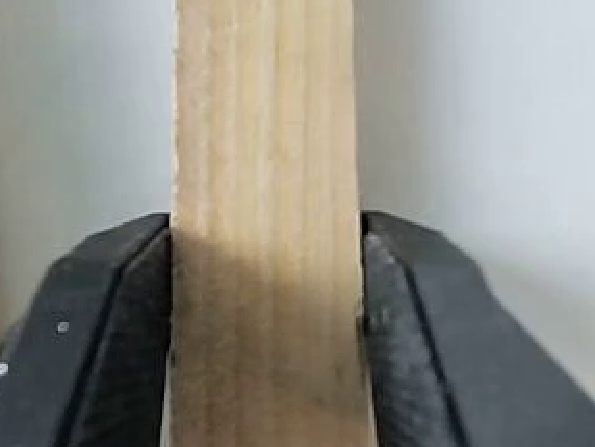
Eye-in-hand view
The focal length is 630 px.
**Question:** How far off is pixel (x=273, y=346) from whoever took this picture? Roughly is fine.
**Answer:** around 9 cm

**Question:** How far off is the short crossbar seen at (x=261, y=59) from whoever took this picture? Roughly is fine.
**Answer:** around 9 cm

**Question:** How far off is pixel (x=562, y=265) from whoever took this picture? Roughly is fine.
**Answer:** around 11 cm

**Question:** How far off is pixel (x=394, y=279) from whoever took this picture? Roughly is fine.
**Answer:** around 8 cm

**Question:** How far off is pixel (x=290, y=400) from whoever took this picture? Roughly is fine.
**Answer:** around 9 cm

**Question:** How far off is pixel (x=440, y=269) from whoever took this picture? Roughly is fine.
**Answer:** around 7 cm

